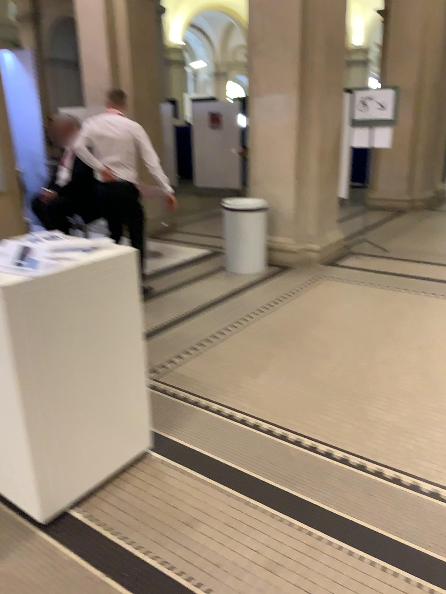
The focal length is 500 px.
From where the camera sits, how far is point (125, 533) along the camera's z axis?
1.88 m

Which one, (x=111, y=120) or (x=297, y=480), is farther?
(x=111, y=120)

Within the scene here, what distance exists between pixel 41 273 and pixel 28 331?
207mm

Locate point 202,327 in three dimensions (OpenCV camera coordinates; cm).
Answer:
(-17, 24, 380)

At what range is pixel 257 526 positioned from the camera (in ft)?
6.26

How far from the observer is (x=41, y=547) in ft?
6.01

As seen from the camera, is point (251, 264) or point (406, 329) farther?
point (251, 264)

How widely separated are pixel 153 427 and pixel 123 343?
0.67 metres

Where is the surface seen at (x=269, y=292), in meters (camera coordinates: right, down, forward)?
(0.42, -0.03, 4.53)

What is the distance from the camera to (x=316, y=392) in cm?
285

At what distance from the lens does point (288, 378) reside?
301cm

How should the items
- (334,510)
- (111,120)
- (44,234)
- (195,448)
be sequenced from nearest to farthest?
(334,510) < (44,234) < (195,448) < (111,120)

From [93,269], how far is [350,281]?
11.3ft

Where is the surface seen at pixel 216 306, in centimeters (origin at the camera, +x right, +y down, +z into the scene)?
(-7, 9, 422)

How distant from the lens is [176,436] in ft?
8.14

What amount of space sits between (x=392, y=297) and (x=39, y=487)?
342 centimetres

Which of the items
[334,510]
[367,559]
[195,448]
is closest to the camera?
[367,559]

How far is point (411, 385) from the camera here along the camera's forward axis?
9.53 feet

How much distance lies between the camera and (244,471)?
7.24ft

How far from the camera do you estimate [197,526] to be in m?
1.91

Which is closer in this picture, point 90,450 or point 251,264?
point 90,450

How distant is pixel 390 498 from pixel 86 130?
352cm

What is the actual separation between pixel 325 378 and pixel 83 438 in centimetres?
154
